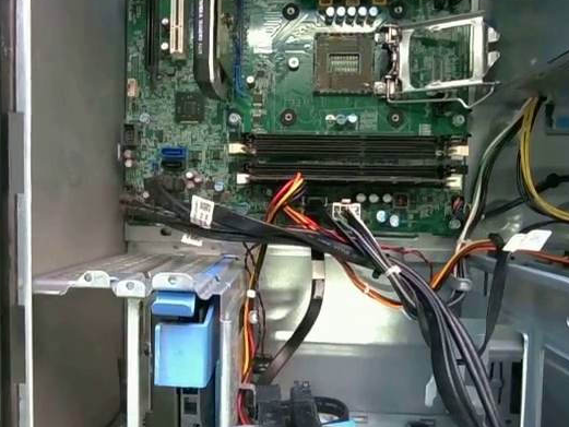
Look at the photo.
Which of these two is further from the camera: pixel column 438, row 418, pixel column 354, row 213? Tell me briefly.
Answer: The more distant is pixel column 438, row 418.
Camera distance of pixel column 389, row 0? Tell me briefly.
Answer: Somewhere near 30.7 centimeters.
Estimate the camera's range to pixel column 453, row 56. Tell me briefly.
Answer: Roughly 30.7 centimeters.
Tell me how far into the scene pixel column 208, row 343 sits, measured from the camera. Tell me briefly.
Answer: That's 17.7 centimeters.
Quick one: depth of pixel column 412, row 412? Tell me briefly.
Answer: It's 33.3 centimeters away.
